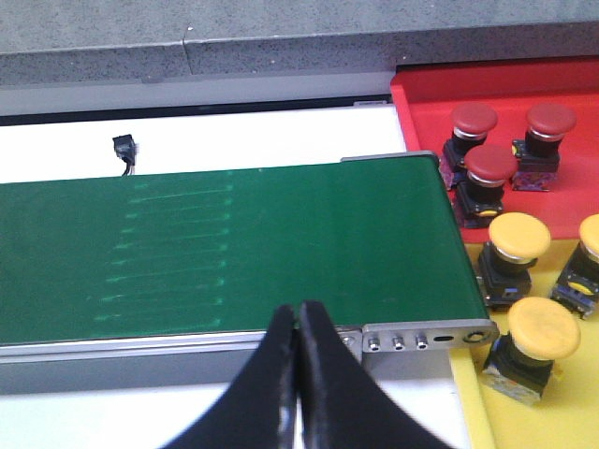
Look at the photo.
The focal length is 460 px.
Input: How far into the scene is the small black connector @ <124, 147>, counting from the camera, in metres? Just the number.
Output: 0.50
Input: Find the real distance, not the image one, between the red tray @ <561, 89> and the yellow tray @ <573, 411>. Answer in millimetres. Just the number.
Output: 365
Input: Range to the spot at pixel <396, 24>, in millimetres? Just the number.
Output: 472
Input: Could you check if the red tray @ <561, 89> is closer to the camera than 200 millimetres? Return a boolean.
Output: false
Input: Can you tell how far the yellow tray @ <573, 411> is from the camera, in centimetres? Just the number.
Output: 30
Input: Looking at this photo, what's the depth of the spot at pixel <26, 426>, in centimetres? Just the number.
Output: 32
